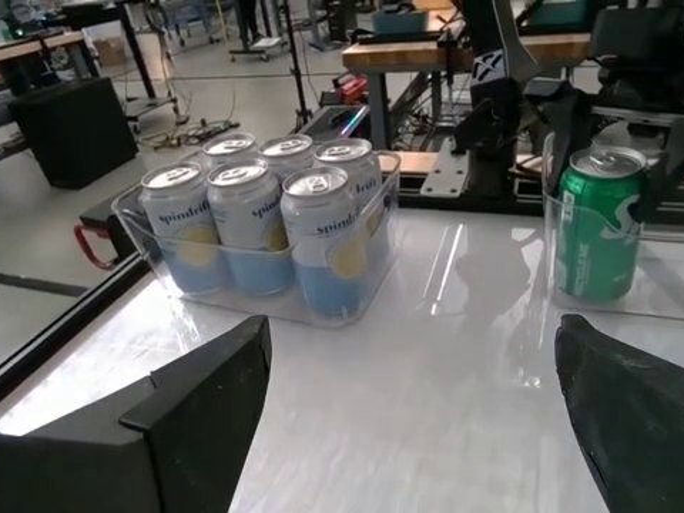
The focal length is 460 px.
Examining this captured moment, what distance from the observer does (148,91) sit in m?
4.36

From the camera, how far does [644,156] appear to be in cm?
33.4

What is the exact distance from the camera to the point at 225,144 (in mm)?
495

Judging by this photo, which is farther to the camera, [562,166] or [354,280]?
[354,280]

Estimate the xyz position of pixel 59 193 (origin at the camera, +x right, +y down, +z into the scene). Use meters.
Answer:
(-1.909, -0.430, 3.246)

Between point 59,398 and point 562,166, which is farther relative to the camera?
point 59,398

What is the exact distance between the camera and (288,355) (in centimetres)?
40.4

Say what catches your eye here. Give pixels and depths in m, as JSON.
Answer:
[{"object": "bin", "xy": [599, 228], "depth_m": 0.342}]

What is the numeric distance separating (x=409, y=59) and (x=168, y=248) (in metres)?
1.34

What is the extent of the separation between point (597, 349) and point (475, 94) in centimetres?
45.7

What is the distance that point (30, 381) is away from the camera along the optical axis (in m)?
0.43

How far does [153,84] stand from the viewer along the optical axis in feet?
15.31

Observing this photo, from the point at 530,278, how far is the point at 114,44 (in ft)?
15.82

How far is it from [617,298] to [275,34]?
18.491 ft

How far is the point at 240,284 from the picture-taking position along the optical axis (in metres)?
0.47

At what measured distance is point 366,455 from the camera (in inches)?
12.33

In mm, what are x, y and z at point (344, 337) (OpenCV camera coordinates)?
(3, 72, 414)

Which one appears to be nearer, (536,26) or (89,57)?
(536,26)
